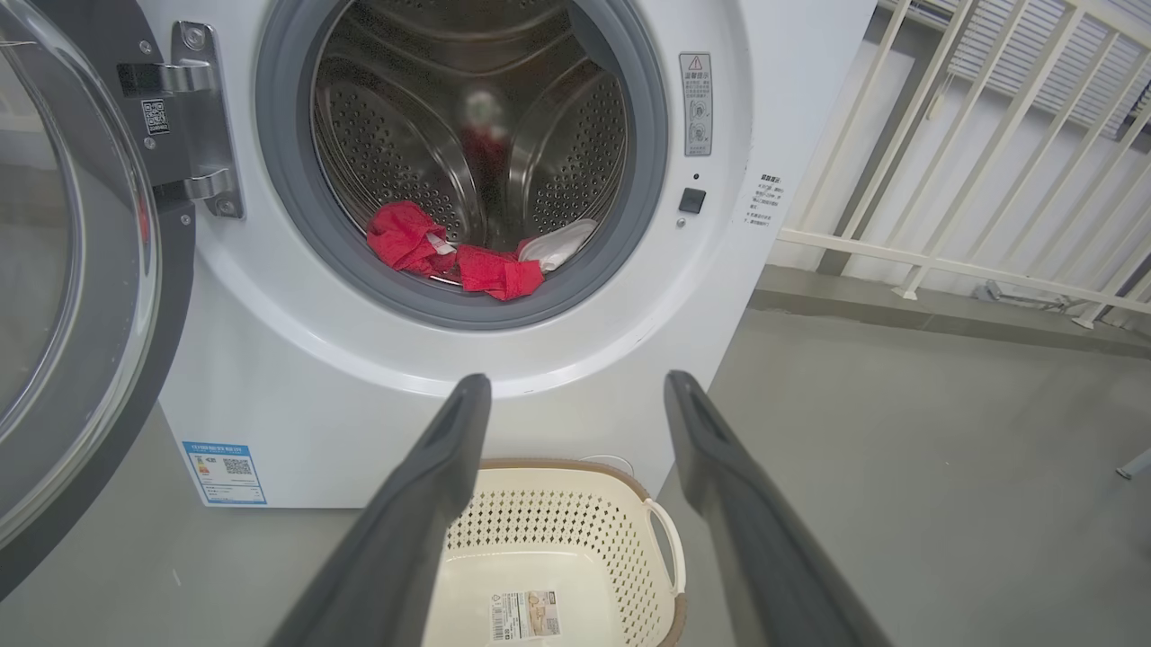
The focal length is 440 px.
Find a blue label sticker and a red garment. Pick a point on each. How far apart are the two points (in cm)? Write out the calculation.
Blue label sticker: pixel (221, 461), depth: about 50.1 cm
Red garment: pixel (401, 226), depth: about 50.2 cm
Gap in the image plane: about 34.5 cm
Depth gap = 50.2 - 50.1 = 0.1 cm
Distance = sqrt(gap in the image plane^2 + depth gap^2) = sqrt(34.5^2 + 0.1^2) = 34.5 cm
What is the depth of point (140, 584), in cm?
46.6
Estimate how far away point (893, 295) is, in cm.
147.1
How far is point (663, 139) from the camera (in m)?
0.397
